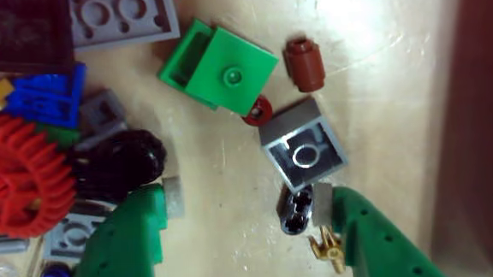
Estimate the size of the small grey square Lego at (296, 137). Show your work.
Actual span ~ 3.2 cm
Opposite edges: (282, 113), (320, 178)
Span in pixels = sqrt((320 - 282)**2 + (178 - 113)**2) = 75 px
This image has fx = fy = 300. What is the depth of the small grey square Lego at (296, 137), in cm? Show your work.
Distance = focal length * actual span / span in pixels = 300 * 3.2 / 75 = 12.8 cm
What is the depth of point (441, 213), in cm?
14.7
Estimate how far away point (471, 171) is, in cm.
13.8
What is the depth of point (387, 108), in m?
0.124
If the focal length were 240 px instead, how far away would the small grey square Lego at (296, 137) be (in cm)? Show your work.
Distance = focal length * actual span / span in pixels = 240 * 3.2 / 75 = 10.2 cm
